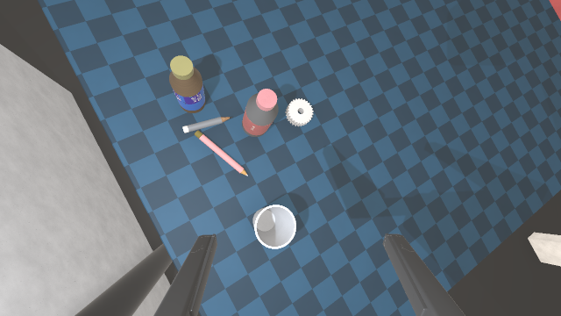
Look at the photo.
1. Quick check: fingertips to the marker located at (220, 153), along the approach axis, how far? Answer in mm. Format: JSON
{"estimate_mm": 319}
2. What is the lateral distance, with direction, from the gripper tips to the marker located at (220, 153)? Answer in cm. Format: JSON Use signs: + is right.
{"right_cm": -12.2}
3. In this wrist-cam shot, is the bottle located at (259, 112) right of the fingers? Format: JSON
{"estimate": false}
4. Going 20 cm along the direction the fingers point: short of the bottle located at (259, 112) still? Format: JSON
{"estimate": true}
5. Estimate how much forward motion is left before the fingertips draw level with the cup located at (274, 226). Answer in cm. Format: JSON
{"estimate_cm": 25.8}
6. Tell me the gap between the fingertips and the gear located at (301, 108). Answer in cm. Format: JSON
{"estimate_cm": 40.8}
